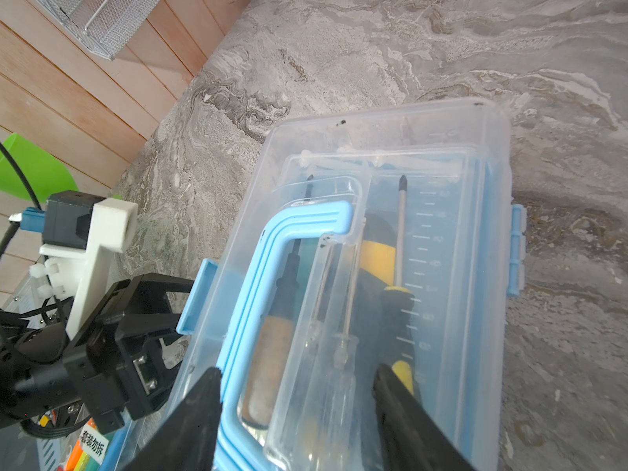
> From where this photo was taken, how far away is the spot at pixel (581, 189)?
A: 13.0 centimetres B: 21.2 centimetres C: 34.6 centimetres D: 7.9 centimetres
B
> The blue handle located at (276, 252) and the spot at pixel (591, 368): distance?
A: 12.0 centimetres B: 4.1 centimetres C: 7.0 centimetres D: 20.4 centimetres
D
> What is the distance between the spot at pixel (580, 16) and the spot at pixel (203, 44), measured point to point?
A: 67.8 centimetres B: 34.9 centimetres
A
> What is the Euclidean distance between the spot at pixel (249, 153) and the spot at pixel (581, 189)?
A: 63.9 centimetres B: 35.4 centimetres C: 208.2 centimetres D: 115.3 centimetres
B
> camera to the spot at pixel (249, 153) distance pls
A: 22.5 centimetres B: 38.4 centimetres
B
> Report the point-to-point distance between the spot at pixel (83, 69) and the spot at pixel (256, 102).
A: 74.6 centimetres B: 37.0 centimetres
B
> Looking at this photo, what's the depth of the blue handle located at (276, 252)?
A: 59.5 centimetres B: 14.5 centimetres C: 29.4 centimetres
B
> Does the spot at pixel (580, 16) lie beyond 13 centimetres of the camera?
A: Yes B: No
A
